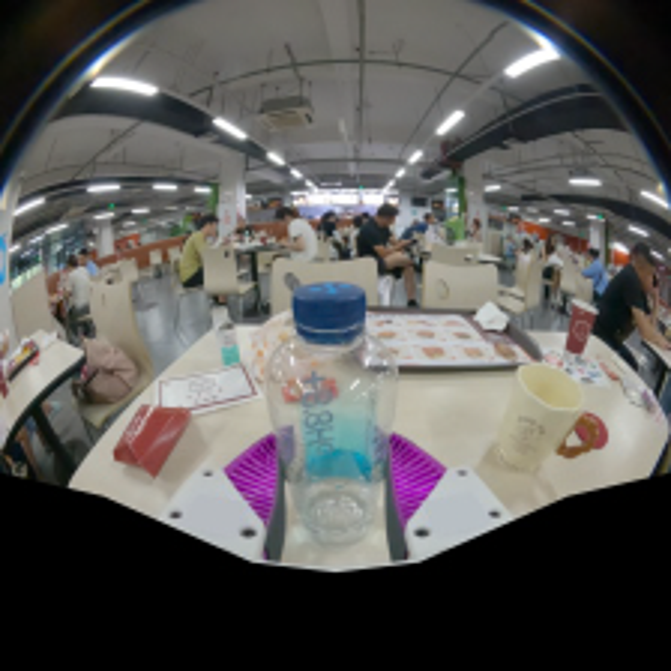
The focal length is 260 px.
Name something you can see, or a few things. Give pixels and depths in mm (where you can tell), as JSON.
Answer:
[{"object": "printed tray", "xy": [438, 342], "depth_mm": 504}, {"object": "clear water bottle", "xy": [334, 420]}, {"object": "pale table", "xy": [441, 420], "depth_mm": 312}, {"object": "red packet", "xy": [151, 441], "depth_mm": 228}, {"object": "paper cup", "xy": [543, 411], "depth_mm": 174}, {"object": "blue cap", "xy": [331, 310], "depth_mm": 86}]

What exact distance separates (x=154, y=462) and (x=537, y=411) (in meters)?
0.406

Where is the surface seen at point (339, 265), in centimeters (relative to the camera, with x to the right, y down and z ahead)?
(0.9, -21.8, 80.9)

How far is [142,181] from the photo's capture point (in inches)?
163.23

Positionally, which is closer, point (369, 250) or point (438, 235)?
point (438, 235)

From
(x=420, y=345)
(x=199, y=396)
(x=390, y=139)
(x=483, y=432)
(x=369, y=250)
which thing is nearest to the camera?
(x=483, y=432)

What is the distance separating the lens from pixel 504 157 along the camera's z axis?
4158 millimetres

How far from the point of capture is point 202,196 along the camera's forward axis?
6164mm

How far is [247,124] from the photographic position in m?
3.470

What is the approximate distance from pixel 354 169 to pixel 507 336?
7.804 m

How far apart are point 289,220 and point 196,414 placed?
2.631 meters

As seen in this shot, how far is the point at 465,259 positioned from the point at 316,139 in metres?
5.302

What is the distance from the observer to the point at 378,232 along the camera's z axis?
8.286 feet

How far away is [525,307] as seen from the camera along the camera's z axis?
166.9cm

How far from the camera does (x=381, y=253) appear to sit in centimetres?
252.5

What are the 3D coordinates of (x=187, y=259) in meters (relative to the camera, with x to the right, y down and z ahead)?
(-1.556, -0.778, 2.318)

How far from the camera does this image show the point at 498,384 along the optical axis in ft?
1.229

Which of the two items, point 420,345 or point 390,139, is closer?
point 420,345
